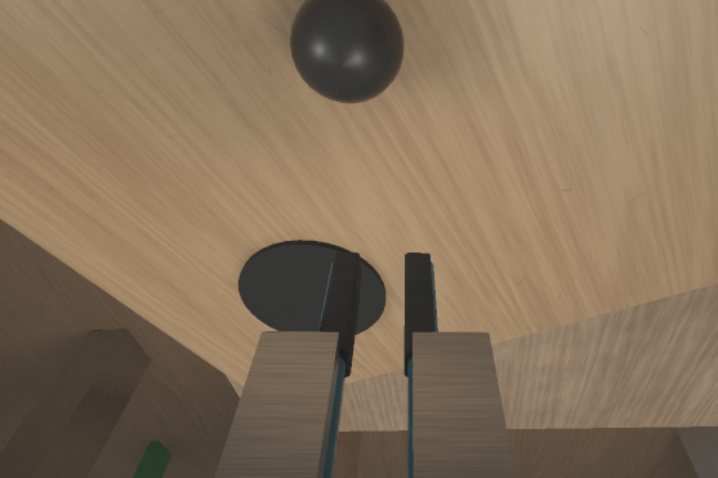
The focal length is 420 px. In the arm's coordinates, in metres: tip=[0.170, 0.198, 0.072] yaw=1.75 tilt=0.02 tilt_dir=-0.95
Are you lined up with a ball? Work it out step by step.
Ball: at (347, 43)
Where the gripper would land: (396, 120)
Error right in the picture ~ -0.013 m
Error up in the picture ~ 0.049 m
Picture right, in the arm's axes = (cos(yaw), sin(yaw)) = (cos(1.75), sin(1.75)) = (-0.178, 0.984)
Picture up, in the arm's axes = (-sin(yaw), cos(yaw)) = (-0.984, -0.178)
Move = error right * picture right + error up * picture up = -0.013 * (-0.178, 0.984) + 0.049 * (-0.984, -0.178) = (-0.046, -0.022) m
New position = tip + move = (0.170, 0.198) + (-0.046, -0.022) = (0.124, 0.176) m
Distance to move = sqrt((-0.046)**2 + (-0.022)**2) = 0.051 m
Lined up (within 0.02 m)? 0.051 >= 0.02, so no
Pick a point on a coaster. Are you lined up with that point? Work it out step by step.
Coaster: at (299, 286)
Where the gripper would land: (396, 120)
Error right in the picture ~ -0.063 m
Error up in the picture ~ -0.119 m
Picture right, in the arm's axes = (cos(yaw), sin(yaw)) = (cos(1.75), sin(1.75)) = (-0.178, 0.984)
Picture up, in the arm's axes = (-sin(yaw), cos(yaw)) = (-0.984, -0.178)
Move = error right * picture right + error up * picture up = -0.063 * (-0.178, 0.984) + (-0.119) * (-0.984, -0.178) = (0.128, -0.041) m
New position = tip + move = (0.170, 0.198) + (0.128, -0.041) = (0.298, 0.157) m
Distance to move = sqrt(0.128**2 + (-0.041)**2) = 0.134 m
Lined up (within 0.02 m)? 0.134 >= 0.02, so no
